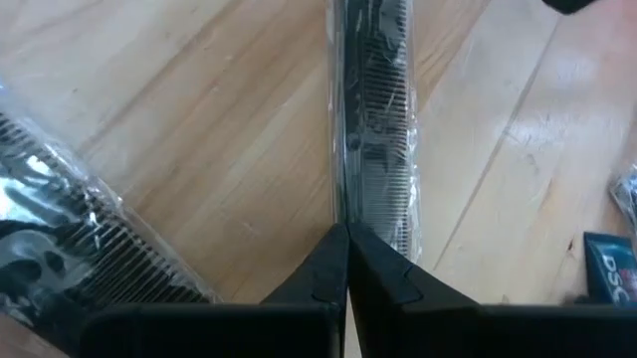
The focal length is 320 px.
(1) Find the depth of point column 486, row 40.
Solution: about 109mm
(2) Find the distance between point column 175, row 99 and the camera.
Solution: about 70mm
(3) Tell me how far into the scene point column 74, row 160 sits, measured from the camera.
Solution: about 65mm
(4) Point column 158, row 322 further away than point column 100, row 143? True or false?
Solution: false
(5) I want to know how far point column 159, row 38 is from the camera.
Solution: about 69mm
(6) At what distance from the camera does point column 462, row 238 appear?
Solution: about 105mm
